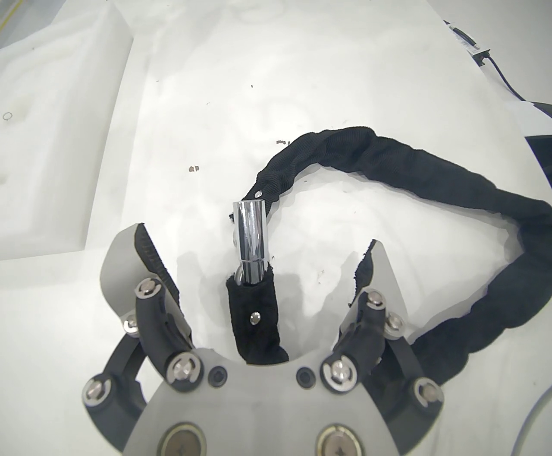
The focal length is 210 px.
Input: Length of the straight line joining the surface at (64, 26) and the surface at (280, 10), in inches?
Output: 11.3
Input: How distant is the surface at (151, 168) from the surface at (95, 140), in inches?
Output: 2.7
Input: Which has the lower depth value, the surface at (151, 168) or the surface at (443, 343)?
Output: surface at (443, 343)
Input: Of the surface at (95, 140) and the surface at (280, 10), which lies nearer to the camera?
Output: surface at (95, 140)
